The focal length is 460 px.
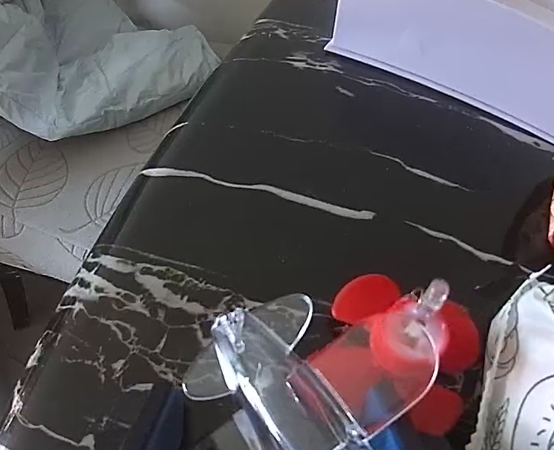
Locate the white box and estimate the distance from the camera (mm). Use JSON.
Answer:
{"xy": [512, 41], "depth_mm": 182}

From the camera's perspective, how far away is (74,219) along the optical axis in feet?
1.69

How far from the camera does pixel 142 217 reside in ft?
0.54

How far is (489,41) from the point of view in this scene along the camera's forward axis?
0.19 meters

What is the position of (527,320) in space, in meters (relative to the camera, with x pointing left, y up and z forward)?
(-0.069, -0.025, 0.110)

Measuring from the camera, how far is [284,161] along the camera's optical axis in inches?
7.28

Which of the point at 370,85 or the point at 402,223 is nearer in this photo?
the point at 402,223

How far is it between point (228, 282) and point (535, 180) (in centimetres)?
14.9

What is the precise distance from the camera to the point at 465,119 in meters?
0.21

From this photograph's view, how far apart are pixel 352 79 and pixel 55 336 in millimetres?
181

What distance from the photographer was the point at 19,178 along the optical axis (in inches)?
20.70

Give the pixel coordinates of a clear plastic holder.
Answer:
(289, 427)

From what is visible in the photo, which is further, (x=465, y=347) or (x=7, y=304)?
(x=7, y=304)

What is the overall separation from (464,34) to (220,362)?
18.2 cm

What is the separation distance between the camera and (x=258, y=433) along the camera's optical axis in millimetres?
107

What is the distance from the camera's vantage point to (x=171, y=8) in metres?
0.78

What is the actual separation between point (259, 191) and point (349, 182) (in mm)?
36

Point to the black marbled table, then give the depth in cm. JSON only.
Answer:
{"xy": [289, 167], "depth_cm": 18.3}

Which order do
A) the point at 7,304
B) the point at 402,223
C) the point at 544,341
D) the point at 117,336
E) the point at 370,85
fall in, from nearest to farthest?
the point at 544,341
the point at 117,336
the point at 402,223
the point at 370,85
the point at 7,304

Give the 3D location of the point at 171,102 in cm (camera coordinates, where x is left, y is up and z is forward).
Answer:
(14.9, 17.7, 62.5)

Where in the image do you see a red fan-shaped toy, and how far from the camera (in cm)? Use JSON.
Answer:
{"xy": [408, 345], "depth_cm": 10.9}
